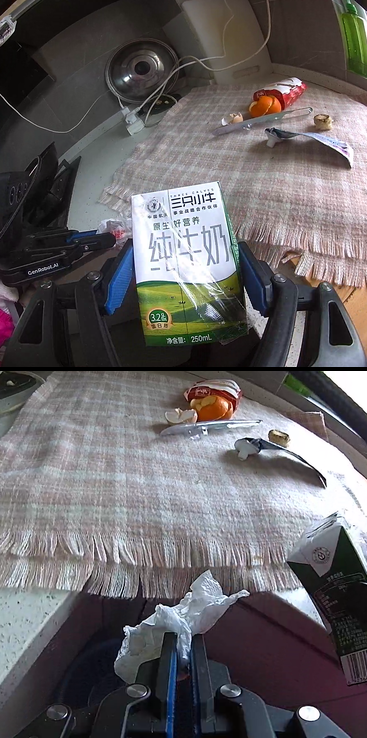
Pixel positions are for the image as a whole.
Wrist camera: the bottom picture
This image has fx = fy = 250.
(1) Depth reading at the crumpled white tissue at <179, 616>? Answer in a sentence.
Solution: The picture puts the crumpled white tissue at <179, 616> at a depth of 0.118 m.
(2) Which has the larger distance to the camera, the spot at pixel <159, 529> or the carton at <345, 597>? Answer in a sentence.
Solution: Seen from the camera, of the spot at pixel <159, 529> and the carton at <345, 597> the further one is the spot at pixel <159, 529>.
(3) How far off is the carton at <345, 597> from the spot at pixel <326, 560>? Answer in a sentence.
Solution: The segment joining the spot at pixel <326, 560> and the carton at <345, 597> has a length of 0.024 m.
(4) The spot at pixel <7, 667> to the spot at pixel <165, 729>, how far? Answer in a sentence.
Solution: Taking depth into account, the spot at pixel <7, 667> and the spot at pixel <165, 729> are 0.123 m apart.
